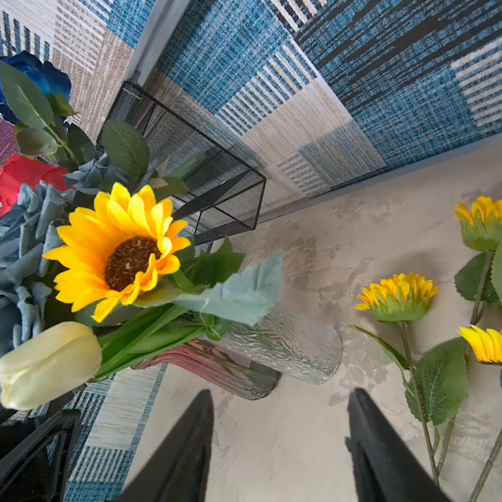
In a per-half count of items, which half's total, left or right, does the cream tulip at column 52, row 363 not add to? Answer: right
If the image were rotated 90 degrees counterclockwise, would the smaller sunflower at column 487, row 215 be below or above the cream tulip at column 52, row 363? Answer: above
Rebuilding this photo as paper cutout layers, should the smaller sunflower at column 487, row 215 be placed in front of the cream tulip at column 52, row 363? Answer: no
